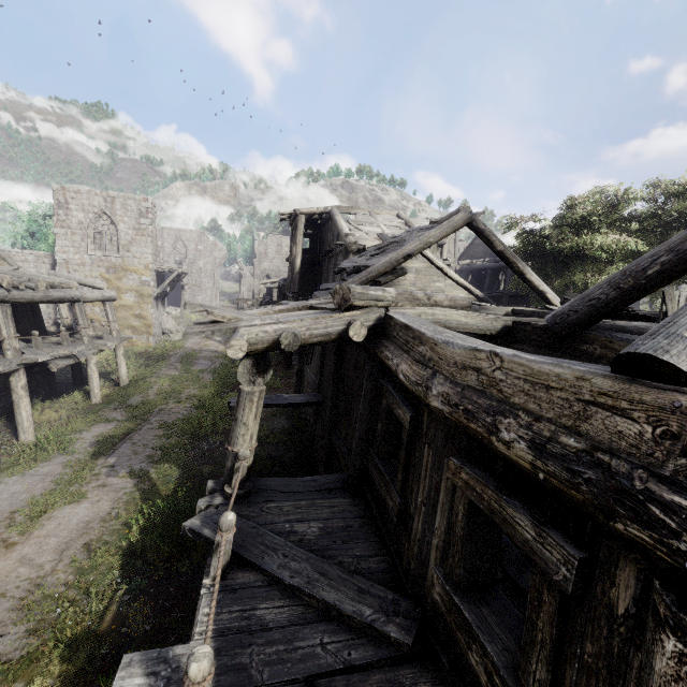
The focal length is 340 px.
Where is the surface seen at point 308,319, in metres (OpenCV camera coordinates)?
(-0.58, -0.40, 5.66)

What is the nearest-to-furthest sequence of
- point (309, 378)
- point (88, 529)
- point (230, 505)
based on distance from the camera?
point (230, 505) → point (88, 529) → point (309, 378)

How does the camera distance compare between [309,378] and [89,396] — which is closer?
[309,378]

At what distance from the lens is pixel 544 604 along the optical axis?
2119 mm

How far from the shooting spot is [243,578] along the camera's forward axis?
13.4 ft

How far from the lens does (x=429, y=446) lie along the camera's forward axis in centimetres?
386

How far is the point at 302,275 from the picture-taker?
25.6m

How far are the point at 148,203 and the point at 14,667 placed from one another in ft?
90.0

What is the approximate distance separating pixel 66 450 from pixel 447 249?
21.7m

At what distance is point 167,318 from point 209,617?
32.8 meters

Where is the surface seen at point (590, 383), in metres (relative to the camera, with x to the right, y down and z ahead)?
(1.45, 0.24, 2.01)

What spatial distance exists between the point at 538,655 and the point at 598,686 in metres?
0.37

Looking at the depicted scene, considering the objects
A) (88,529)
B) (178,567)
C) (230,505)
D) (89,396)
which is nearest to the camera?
(230,505)

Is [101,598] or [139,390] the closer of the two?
[101,598]

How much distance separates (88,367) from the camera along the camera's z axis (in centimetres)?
1547

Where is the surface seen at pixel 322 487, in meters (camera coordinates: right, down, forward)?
(-0.36, 2.49, 5.93)

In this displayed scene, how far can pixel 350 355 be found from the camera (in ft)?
24.3

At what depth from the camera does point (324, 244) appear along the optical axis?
81.3 feet

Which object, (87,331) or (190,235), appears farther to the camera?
(190,235)

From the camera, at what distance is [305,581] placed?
3.97 metres

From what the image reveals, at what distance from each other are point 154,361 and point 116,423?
448 inches

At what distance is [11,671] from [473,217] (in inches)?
539

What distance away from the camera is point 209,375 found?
20750 mm
